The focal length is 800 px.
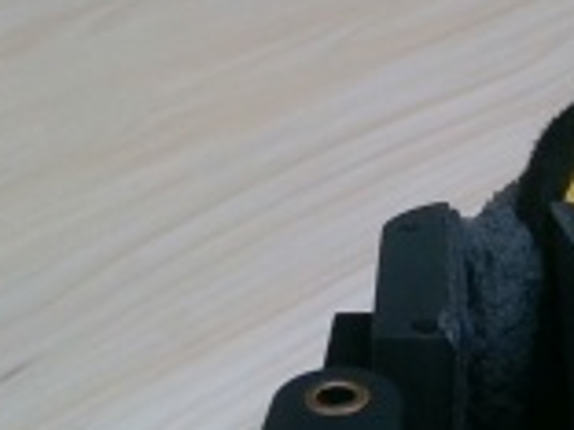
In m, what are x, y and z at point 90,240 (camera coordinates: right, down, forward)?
(-0.060, 0.008, 0.267)

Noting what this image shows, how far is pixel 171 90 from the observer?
0.323m

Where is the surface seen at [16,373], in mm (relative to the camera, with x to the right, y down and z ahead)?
(-72, 43, 232)

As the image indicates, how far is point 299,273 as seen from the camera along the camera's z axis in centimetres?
25.4

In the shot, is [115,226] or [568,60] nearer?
[115,226]

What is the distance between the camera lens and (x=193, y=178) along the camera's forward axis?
0.287 meters

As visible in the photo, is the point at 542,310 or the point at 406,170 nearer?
the point at 542,310

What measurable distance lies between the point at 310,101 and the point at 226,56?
1.78 inches

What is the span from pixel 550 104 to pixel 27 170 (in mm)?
198

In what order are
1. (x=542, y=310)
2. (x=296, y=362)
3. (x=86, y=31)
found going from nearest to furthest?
(x=542, y=310) → (x=296, y=362) → (x=86, y=31)

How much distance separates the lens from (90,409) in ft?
0.731

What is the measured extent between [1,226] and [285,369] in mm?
106

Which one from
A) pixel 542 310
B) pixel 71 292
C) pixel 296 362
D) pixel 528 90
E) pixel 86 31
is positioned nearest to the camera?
pixel 542 310

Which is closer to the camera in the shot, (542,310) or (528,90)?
(542,310)

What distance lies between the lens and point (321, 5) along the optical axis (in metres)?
0.369

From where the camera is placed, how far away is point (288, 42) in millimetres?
347

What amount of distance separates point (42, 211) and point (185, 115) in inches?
2.55

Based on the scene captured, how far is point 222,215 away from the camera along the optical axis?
27.3 centimetres

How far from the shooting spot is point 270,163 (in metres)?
0.292

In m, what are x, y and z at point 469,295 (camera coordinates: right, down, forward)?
(0.022, 0.010, 0.092)

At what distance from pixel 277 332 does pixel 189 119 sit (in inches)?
4.17

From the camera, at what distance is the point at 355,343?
0.088 m

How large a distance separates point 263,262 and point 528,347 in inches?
6.72
